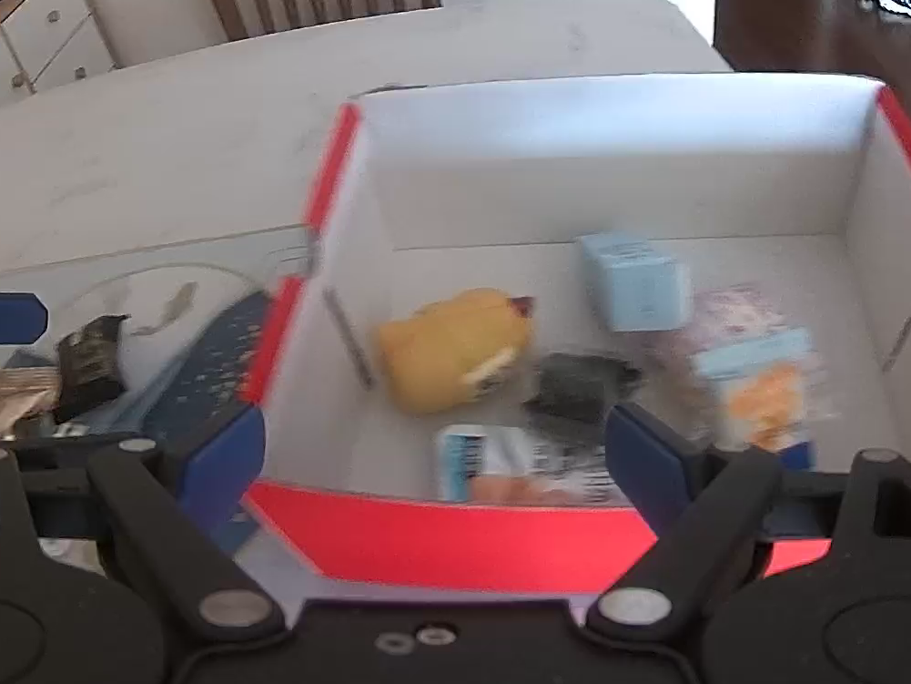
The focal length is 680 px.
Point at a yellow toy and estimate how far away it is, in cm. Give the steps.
Location: (454, 349)
Endpoints: (387, 375), (532, 324)
Apparent span = sqrt((532 - 387)^2 + (375 - 324)^2) = 154 px
Actual span: about 7.2 cm
Depth = focal length * actual span / apparent span = 680 * 7.2 / 154 = 31.8 cm
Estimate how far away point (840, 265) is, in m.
0.34
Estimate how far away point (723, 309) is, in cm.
29.2
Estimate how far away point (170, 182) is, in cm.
51.4
